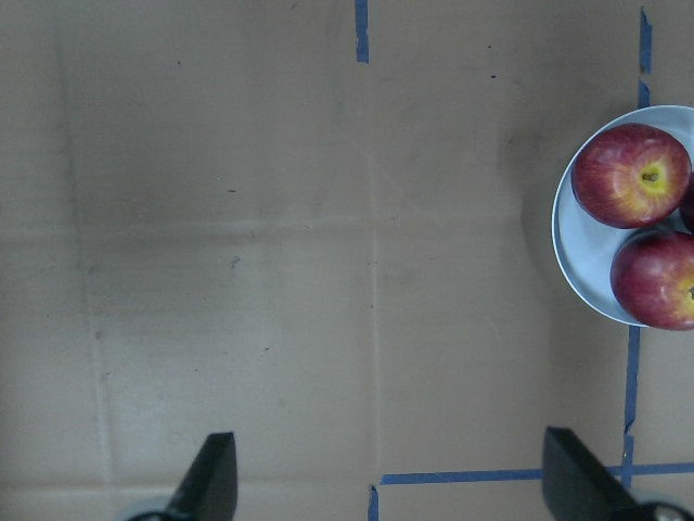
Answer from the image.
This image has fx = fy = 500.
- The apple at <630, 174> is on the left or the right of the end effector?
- Right, that's it.
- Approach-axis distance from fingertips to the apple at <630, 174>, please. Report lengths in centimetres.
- 21.4 cm or so.
